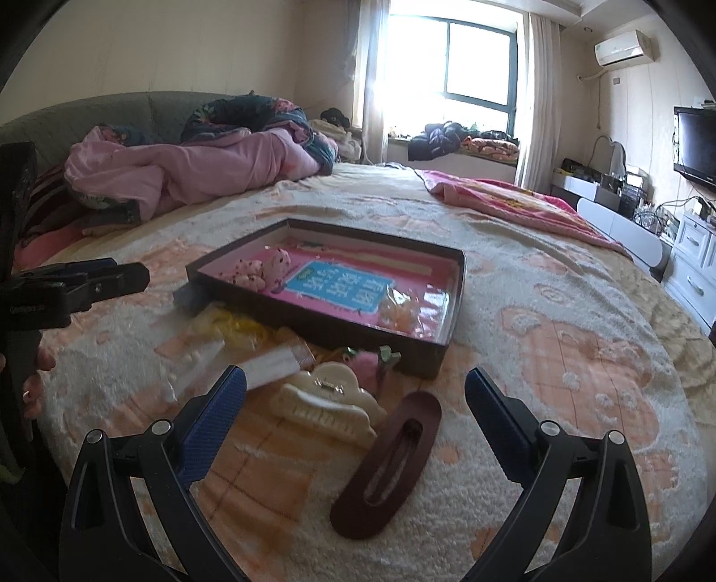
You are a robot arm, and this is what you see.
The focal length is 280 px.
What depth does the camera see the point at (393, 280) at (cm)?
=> 35.2 cm.
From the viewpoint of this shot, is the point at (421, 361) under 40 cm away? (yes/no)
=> Yes.
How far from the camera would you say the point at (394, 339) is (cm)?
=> 20.5 cm.
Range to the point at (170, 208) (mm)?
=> 682 mm.
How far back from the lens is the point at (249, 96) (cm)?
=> 107.4 cm.
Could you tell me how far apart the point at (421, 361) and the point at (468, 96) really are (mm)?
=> 3570 mm.
